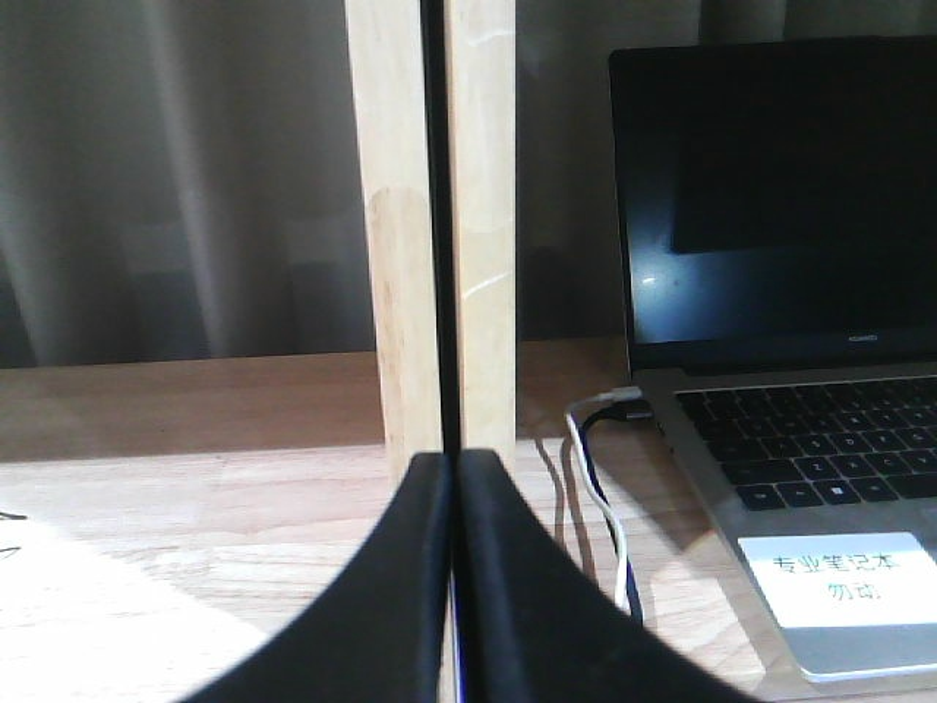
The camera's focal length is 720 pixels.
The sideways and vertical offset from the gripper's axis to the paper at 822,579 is 15.8 centimetres to the right and 14.4 centimetres down.
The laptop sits 40.0 centimetres from the gripper's fingertips.
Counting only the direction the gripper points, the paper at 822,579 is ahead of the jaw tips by 14.1 centimetres.
